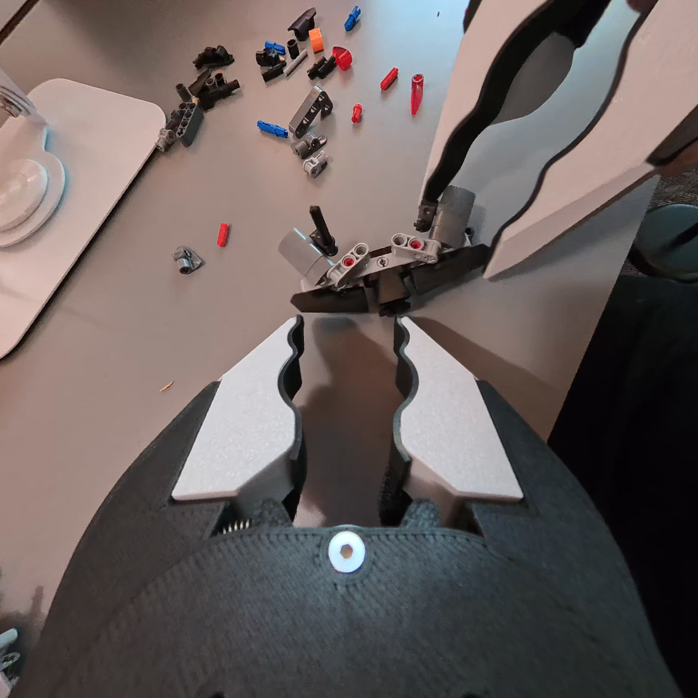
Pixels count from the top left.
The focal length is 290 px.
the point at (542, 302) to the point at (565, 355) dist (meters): 0.03
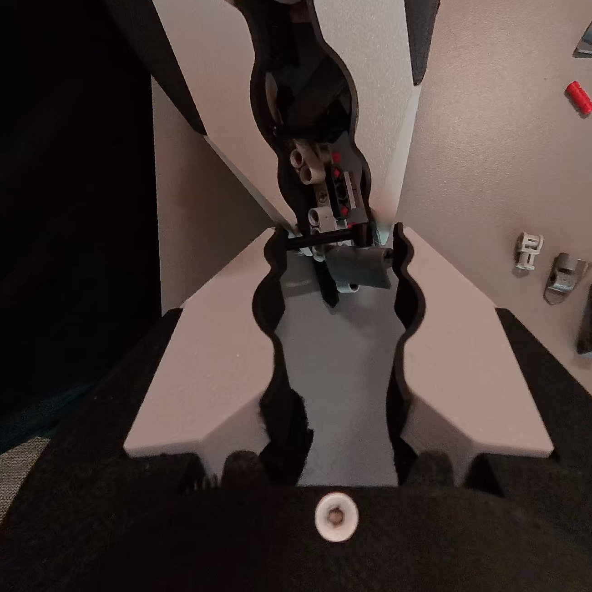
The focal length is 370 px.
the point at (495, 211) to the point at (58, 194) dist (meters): 0.20
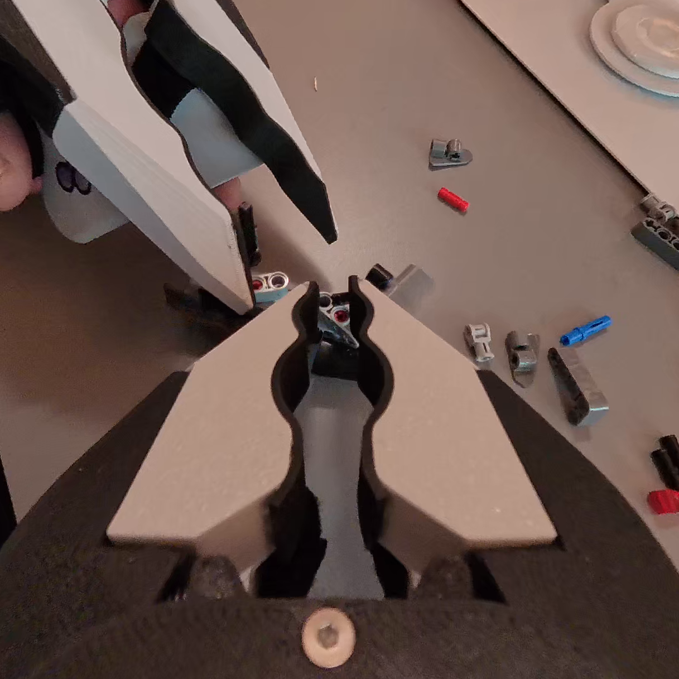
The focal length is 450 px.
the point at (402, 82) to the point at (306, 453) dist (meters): 0.21
